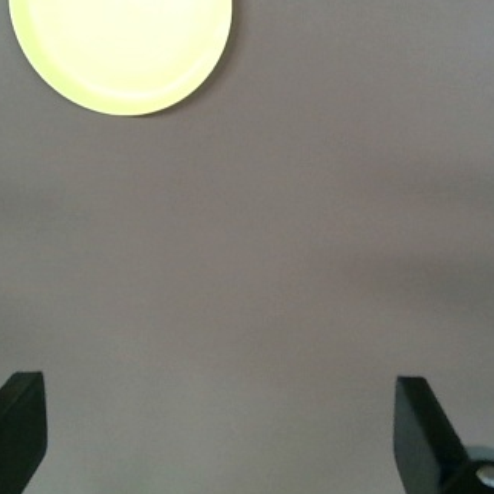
can u tell if the yellow plate seen at (121, 0) is left or right of gripper
Answer in a sentence.
For the yellow plate seen at (121, 0), it's left.

What is the vertical displacement of the yellow plate seen at (121, 0) from the gripper axis in the gripper's frame? No need to be exact. Tell me briefly.
16cm up in the wrist view.

Checking: how far is the yellow plate seen at (121, 0) from my camera right now? No need to be exact. Answer in a sentence.
It's roughly 50cm from the lens.

